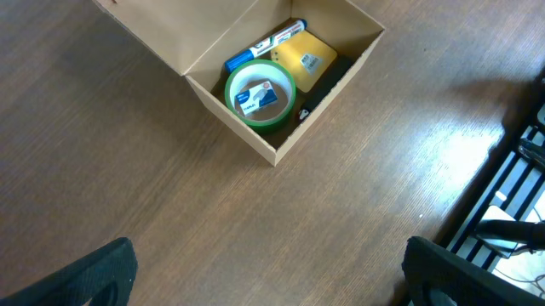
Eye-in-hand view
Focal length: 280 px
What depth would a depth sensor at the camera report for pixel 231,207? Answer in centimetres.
37.5 centimetres.
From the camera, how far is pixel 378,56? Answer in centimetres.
41.0 centimetres.
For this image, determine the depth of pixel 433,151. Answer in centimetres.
38.6 centimetres.
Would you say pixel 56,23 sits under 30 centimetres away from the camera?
No.
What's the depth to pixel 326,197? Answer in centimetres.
37.6 centimetres.
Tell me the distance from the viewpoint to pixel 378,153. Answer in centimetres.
38.6 centimetres.
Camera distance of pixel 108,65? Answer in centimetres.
41.2 centimetres.
